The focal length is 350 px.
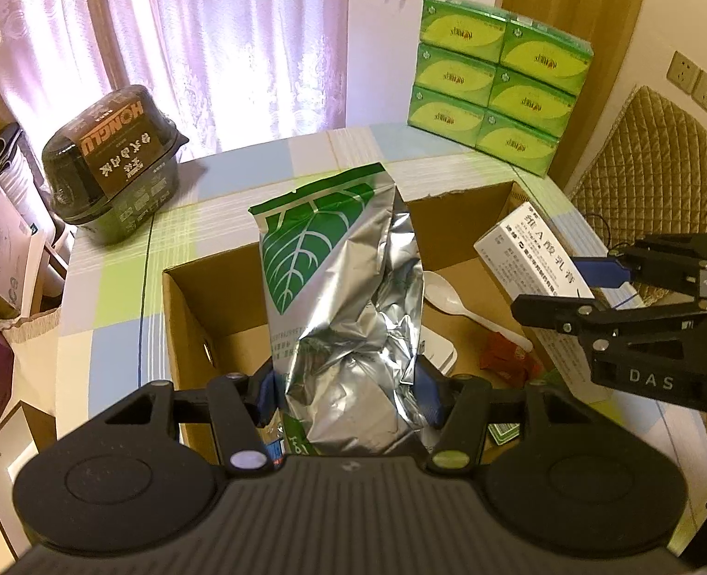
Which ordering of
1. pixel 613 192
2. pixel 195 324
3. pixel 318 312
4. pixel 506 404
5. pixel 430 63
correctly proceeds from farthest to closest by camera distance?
1. pixel 613 192
2. pixel 430 63
3. pixel 195 324
4. pixel 318 312
5. pixel 506 404

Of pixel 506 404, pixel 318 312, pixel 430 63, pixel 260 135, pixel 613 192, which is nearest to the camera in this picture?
pixel 506 404

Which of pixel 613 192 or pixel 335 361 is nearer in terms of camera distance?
pixel 335 361

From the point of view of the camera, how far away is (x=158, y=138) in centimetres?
42.1

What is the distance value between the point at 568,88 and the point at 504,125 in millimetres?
137

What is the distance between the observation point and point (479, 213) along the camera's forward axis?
37.2 cm

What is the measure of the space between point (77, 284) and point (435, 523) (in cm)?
60.7

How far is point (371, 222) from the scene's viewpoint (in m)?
0.140

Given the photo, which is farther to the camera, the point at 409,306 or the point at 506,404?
the point at 409,306

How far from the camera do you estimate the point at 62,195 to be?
1.103ft

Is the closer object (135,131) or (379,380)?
(379,380)

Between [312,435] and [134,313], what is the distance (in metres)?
0.408

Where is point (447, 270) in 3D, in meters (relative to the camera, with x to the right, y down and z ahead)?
(0.119, -0.021, 0.428)

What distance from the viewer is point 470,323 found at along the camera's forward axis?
0.395 metres

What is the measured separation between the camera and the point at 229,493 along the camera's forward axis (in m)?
0.050

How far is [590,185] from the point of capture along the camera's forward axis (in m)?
0.860

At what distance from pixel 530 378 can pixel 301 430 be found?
1.020 feet

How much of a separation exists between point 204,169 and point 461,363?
534mm

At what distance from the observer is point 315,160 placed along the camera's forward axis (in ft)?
1.873

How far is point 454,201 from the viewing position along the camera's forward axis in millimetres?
343

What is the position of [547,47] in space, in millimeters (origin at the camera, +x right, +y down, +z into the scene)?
(289, -353, 358)

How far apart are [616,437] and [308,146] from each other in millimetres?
627

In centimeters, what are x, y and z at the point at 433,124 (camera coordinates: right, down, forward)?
(14.6, -29.7, 56.9)
